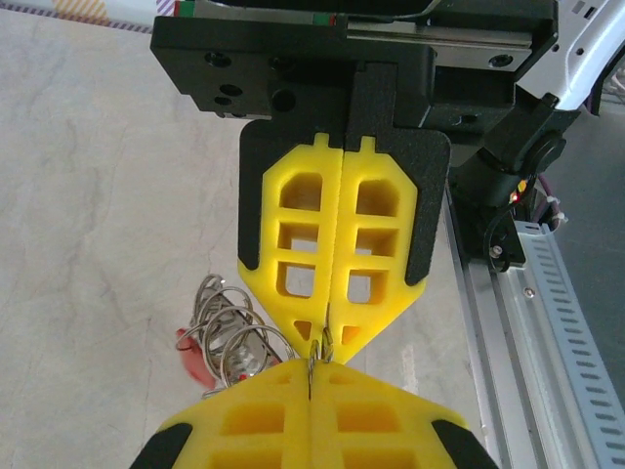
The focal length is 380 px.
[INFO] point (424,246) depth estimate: 98 millimeters
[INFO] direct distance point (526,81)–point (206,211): 325 millimeters
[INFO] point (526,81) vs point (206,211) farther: point (206,211)
